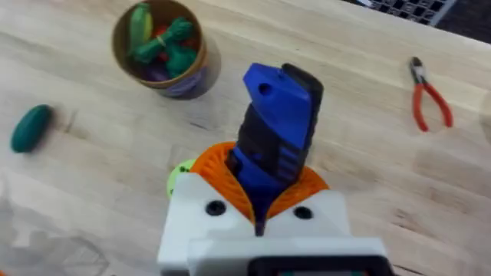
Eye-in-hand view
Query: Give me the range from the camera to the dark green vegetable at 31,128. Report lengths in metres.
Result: 0.465m.
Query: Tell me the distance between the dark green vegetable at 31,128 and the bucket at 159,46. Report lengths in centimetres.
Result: 26.0cm.
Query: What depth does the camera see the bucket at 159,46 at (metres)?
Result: 0.426m.
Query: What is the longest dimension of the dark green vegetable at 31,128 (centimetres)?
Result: 9.1cm.
